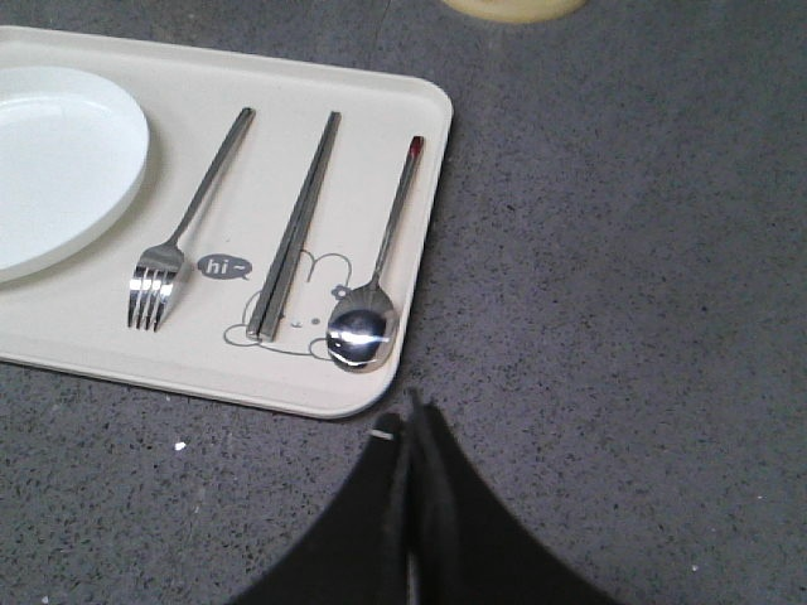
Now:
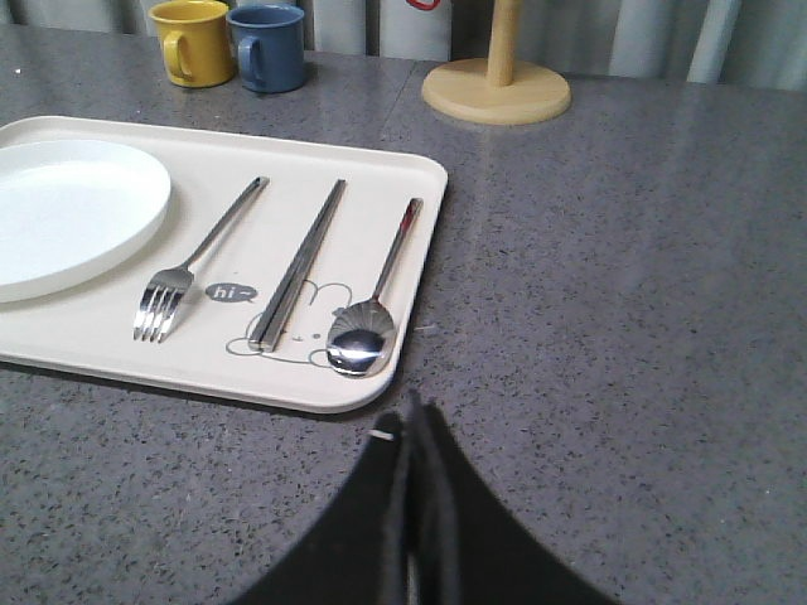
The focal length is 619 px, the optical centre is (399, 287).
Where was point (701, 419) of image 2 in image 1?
[703, 415]
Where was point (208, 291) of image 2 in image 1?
[200, 266]
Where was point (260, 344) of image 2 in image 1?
[258, 335]
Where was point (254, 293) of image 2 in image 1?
[248, 266]
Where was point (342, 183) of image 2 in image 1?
[336, 116]
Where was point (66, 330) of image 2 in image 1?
[57, 316]
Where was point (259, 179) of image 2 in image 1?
[245, 111]
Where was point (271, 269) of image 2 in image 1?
[265, 234]
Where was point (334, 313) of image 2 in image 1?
[333, 292]
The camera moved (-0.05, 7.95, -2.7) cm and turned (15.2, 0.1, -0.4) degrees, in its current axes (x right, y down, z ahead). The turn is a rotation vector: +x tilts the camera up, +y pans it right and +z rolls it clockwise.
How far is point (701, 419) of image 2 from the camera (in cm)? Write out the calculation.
Match in image 1: (703, 415)
Lens distortion: small
With the camera's turn undone = (703, 415) rotated by (-15.2, -0.1, 0.4) degrees = (730, 603)
Parallax in y = 603 - 419 = 184 px
Pixels from centre = 603 - 287 = 316 px
Depth = (focal length * move down - pixels from centre * move ahead) / parallax = (619 * 7.95 - 316 * (-2.7)) / 184 = (4921.05 - (-853.2)) / 184 = 5774.25 / 184 = 31.4 cm
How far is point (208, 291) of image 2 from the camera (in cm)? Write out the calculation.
Match in image 1: (200, 266)
Lens distortion: small
With the camera's turn undone = (200, 266) rotated by (-15.2, -0.1, 0.4) degrees = (193, 431)
Parallax in y = 431 - 291 = 140 px
Pixels from centre = 431 - 287 = 144 px
Depth = (focal length * move down - pixels from centre * move ahead) / parallax = (619 * 7.95 - 144 * (-2.7)) / 140 = (4921.05 - (-388.8)) / 140 = 5309.85 / 140 = 37.9 cm
